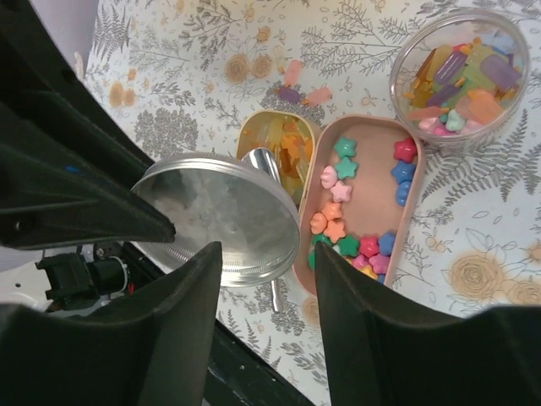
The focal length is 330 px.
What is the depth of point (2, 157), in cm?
12.7
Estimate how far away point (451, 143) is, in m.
0.256
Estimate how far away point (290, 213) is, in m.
0.146
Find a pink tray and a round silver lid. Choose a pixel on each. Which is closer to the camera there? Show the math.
Pink tray: at (373, 211), depth ≈ 34.5 cm
Round silver lid: at (215, 198), depth ≈ 15.3 cm
Compare the depths: 15.3 < 34.5
Closer to the camera: round silver lid
